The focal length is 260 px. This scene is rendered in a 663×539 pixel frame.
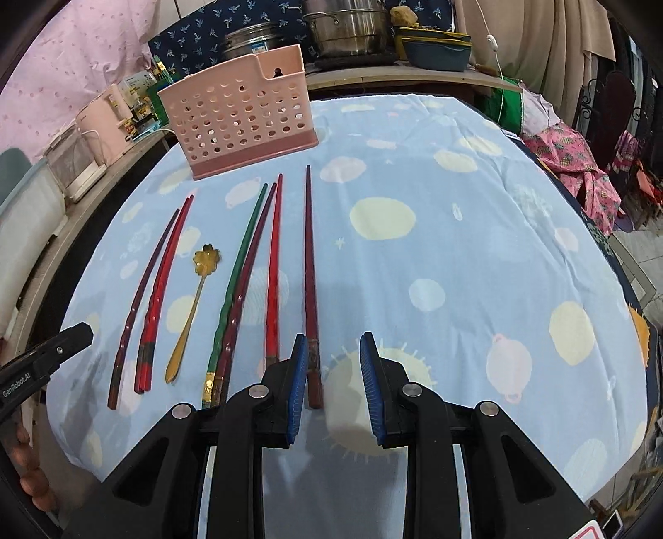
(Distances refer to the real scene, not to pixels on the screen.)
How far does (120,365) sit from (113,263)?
162 millimetres

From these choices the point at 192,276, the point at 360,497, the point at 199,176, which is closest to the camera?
the point at 360,497

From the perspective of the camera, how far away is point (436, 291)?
15.6cm

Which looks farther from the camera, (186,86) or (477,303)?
(186,86)

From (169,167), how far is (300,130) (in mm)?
276

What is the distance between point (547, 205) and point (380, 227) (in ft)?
0.601

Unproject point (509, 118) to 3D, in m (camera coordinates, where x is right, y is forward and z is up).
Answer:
(0.598, 0.591, 0.544)

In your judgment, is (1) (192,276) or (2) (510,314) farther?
(1) (192,276)

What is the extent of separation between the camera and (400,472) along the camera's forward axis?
0.100 meters

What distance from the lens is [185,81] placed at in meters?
0.195

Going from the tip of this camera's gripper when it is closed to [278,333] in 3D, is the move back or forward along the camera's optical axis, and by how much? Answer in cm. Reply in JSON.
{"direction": "forward", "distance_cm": 2.8}

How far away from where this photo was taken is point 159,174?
1.208 ft

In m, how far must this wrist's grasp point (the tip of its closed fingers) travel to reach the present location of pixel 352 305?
0.039

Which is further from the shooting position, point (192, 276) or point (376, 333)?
point (192, 276)

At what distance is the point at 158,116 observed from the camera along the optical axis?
56.7cm

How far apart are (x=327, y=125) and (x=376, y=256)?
273 millimetres

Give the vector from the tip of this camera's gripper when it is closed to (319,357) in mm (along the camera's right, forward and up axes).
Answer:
(-9, 15, -9)

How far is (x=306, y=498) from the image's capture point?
0.097 m

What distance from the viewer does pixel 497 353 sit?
126 millimetres

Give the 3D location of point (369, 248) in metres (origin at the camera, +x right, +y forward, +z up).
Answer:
(0.026, 0.186, 0.022)

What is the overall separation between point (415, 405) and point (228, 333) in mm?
129

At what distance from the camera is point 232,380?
143 millimetres

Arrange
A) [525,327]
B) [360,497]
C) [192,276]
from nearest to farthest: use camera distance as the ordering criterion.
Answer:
[360,497]
[525,327]
[192,276]

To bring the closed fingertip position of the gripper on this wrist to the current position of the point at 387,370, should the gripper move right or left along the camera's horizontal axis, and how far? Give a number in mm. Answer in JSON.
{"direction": "right", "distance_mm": 19}

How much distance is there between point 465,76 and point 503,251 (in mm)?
686

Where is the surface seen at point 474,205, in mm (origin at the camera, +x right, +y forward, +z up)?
(125, 196, 65)

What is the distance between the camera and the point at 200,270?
0.200 meters
